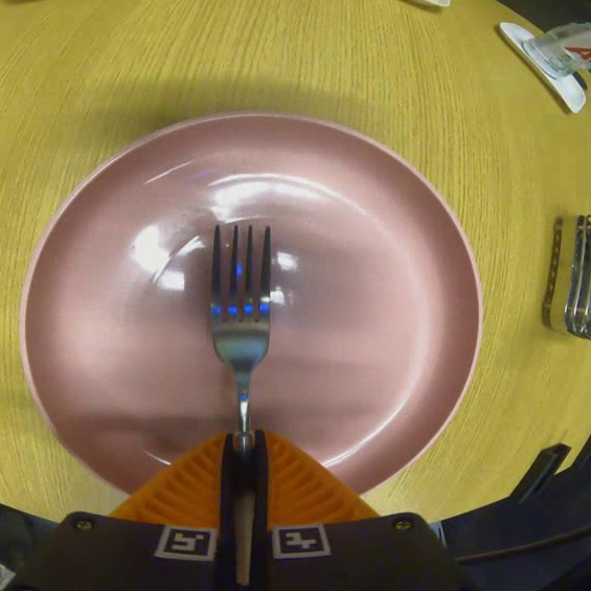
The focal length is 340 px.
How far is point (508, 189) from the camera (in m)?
0.180
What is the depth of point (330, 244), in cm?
15.3
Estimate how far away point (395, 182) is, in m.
0.139
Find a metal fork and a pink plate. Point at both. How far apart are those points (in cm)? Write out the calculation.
Metal fork: pixel (239, 309), depth ~ 13.7 cm
Pink plate: pixel (364, 369), depth ~ 16.5 cm
Gap in the image plane ~ 7.2 cm
Depth gap = 16.5 - 13.7 = 2.8 cm
Total distance = sqrt(gap in the image plane**2 + depth gap**2) = sqrt(7.2**2 + 2.8**2) = 7.7 cm
